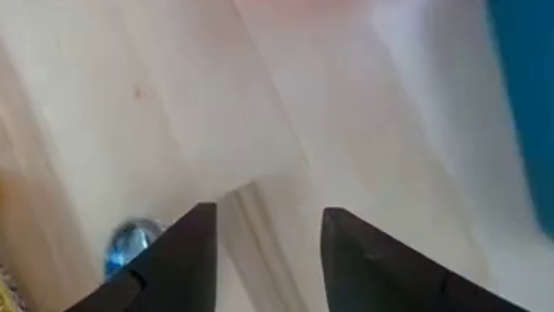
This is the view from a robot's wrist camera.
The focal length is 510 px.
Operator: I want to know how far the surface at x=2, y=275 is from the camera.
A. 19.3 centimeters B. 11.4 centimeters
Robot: A.
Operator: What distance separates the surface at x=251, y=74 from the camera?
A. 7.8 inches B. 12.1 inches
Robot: A.
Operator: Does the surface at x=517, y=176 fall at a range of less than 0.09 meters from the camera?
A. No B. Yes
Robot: A.
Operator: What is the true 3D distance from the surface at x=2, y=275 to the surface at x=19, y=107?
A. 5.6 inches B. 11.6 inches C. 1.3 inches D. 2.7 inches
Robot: D.
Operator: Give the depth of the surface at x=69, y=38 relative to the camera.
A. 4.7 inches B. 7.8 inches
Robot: B.
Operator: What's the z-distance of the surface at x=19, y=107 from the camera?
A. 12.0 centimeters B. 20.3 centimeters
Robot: B.
